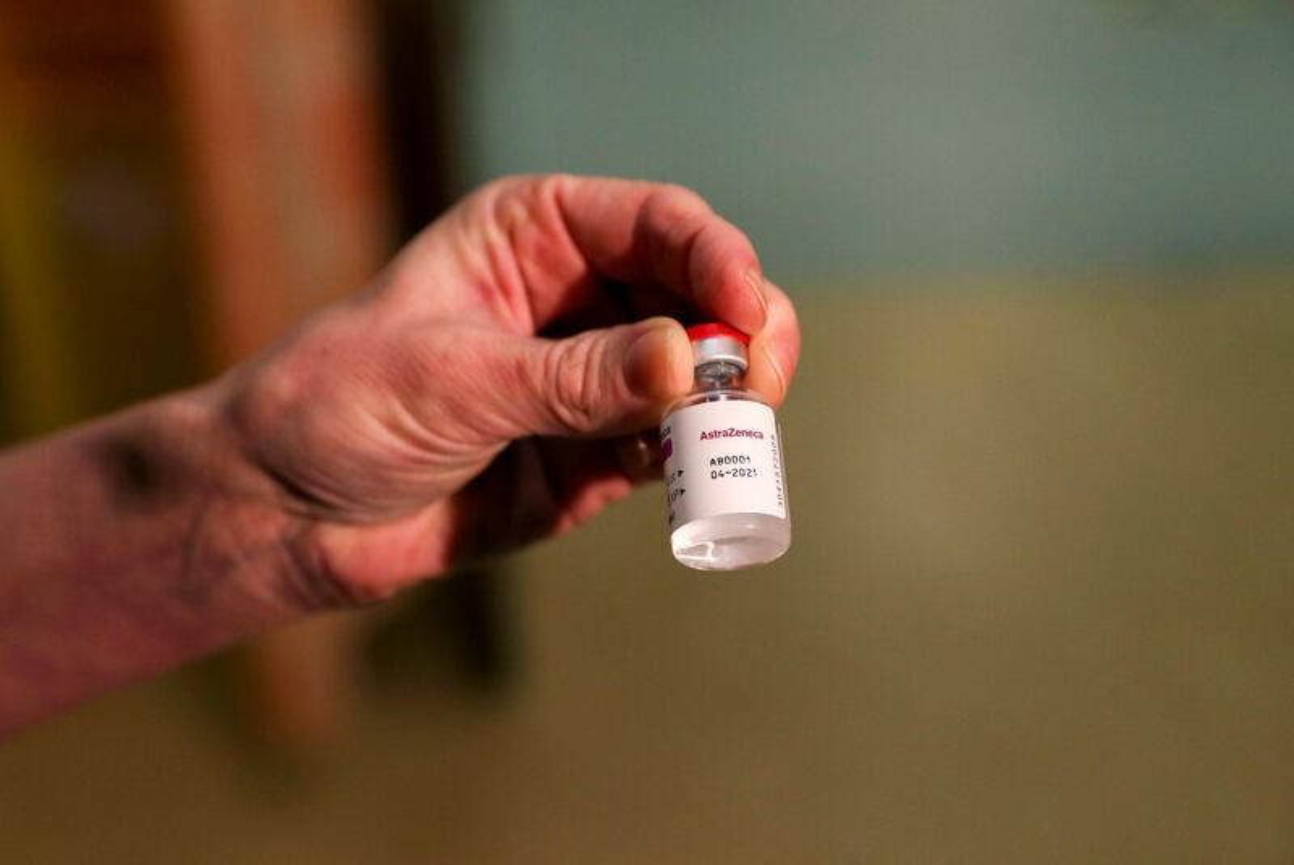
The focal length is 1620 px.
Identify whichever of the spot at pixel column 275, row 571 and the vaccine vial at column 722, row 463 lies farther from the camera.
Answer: The spot at pixel column 275, row 571.
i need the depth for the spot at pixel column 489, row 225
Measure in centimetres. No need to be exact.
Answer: About 38 cm.
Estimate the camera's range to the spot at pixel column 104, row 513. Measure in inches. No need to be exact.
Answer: About 15 in.
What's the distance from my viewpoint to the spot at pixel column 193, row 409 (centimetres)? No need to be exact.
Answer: About 37 cm.
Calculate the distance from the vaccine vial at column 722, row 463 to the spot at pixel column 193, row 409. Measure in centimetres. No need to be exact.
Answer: About 14 cm.
